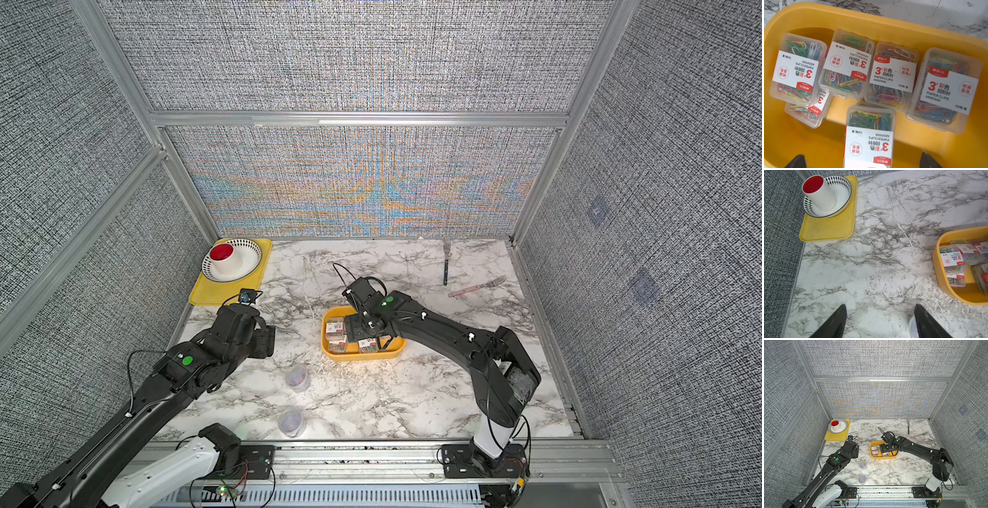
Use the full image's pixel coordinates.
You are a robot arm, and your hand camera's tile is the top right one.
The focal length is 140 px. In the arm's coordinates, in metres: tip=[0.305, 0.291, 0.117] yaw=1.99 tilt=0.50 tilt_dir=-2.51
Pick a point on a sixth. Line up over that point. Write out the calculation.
Sixth: pixel (807, 111)
Going straight down, the gripper lands at: (869, 137)
Gap right in the image ~ -0.080 m
Gap up in the image ~ 0.019 m
Image right, in the arm's axes = (cos(yaw), sin(yaw)) = (cos(1.99), sin(1.99)) = (-0.407, 0.913)
Image up, in the arm's axes = (-sin(yaw), cos(yaw)) = (-0.913, -0.407)
Move = gap right * image right + gap up * image up = -0.080 * (-0.407, 0.913) + 0.019 * (-0.913, -0.407) = (0.015, -0.081) m
Goal = tip + move = (0.305, 0.291) + (0.015, -0.081) = (0.320, 0.210) m
Distance to move = sqrt(0.015**2 + (-0.081)**2) = 0.082 m
Already lined up (within 0.02 m)? 0.082 >= 0.02, so no
